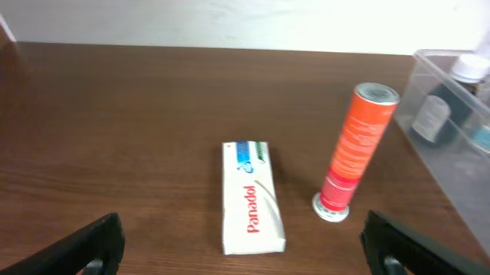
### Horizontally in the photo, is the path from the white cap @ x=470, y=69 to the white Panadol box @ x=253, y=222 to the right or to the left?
left

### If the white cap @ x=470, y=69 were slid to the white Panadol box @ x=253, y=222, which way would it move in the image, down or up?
down

